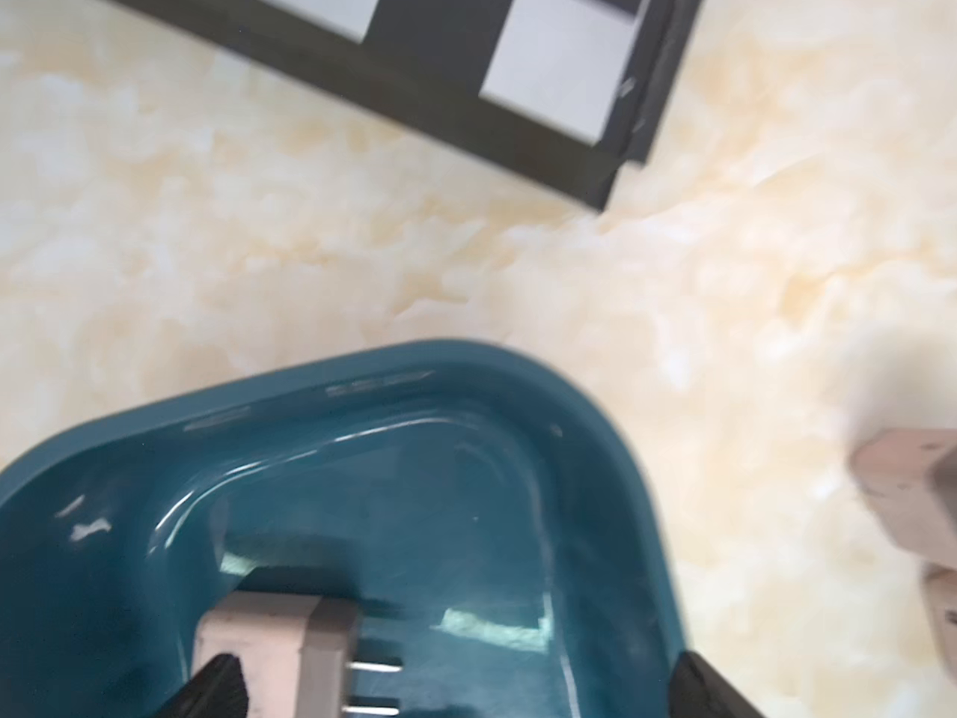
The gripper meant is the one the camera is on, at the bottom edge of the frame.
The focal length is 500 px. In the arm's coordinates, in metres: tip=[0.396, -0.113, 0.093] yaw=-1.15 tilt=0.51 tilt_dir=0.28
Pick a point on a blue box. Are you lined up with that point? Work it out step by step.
Blue box: pixel (5, 504)
Spot straight below the gripper: (444, 564)
Gap right in the picture: about -0.098 m
Gap up in the picture: about 0.030 m
Picture right, in the arm's axes = (cos(yaw), sin(yaw)) = (cos(-1.15), sin(-1.15)) = (0.408, -0.913)
Picture up, in the arm's axes = (-sin(yaw), cos(yaw)) = (0.913, 0.408)
Move = gap right * picture right + gap up * picture up = -0.098 * (0.408, -0.913) + 0.030 * (0.913, 0.408) = (-0.013, 0.102) m
Target = tip + move = (0.396, -0.113) + (-0.013, 0.102) = (0.383, -0.011) m
Distance to move = sqrt((-0.013)^2 + 0.102^2) = 0.103 m
Lined up (within 0.02 m)? 0.103 >= 0.02, so no
